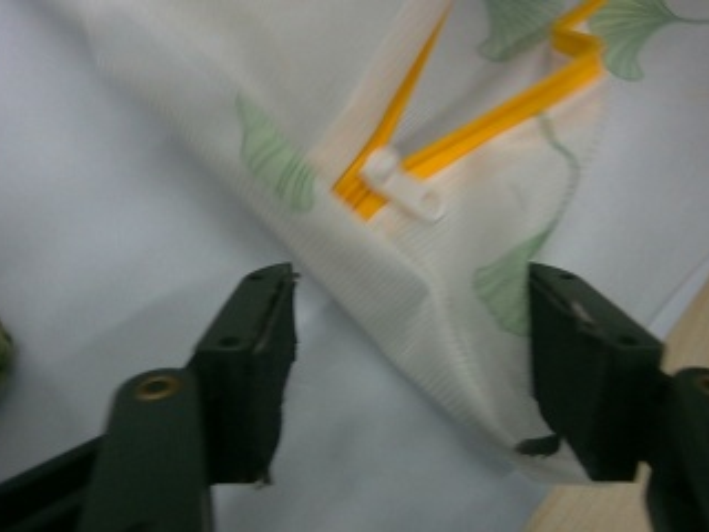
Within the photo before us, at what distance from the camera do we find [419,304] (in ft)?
0.317

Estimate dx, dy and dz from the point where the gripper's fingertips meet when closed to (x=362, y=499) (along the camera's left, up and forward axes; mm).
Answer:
(11, -48, 1)

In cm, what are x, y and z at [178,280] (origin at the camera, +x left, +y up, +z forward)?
(4.6, -0.4, 12.6)

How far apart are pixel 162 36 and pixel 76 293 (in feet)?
0.216

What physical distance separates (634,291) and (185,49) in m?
0.123

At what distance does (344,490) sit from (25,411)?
0.075 metres

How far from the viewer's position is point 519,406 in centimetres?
9.6

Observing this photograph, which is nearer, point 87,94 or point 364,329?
point 364,329

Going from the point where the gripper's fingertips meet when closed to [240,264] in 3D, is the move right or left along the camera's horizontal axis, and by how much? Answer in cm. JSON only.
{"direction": "left", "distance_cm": 4.4}

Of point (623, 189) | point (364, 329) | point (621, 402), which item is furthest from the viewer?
point (623, 189)

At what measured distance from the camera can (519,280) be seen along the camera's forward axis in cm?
10.3

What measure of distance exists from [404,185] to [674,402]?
65 mm

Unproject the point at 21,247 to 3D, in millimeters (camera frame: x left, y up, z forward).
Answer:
(84, 5, 124)

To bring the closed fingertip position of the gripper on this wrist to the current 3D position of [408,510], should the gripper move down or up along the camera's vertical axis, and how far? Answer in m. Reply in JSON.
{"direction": "down", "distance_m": 0.051}

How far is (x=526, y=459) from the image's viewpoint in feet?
0.313

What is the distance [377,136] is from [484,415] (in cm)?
6.9

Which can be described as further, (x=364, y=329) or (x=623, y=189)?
(x=623, y=189)

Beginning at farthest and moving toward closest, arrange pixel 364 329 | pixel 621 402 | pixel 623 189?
pixel 623 189 > pixel 364 329 > pixel 621 402

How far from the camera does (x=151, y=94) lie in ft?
0.321

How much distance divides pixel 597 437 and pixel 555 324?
0.067 ft

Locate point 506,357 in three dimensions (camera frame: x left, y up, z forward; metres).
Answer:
(-0.031, -0.019, 0.098)

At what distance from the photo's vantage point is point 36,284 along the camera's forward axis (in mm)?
121

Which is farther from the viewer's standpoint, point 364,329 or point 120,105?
point 120,105

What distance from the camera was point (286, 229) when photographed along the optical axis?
0.320 ft

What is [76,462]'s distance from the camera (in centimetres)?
6.3

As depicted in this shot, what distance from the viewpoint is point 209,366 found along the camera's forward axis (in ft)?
0.225

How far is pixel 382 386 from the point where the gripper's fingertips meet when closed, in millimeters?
25
